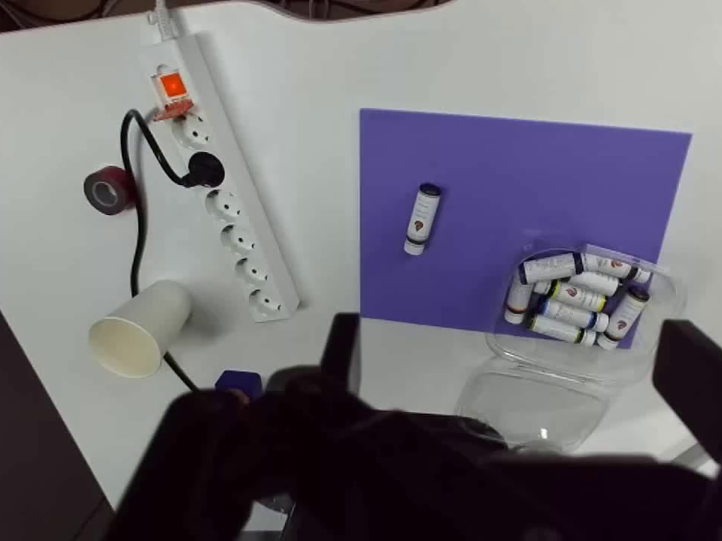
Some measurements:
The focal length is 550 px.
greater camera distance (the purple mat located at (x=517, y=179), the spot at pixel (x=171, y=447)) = the purple mat located at (x=517, y=179)
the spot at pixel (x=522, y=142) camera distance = 54.4 cm
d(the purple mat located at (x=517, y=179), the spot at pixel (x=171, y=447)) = 52.0 cm
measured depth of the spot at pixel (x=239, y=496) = 11.3 cm
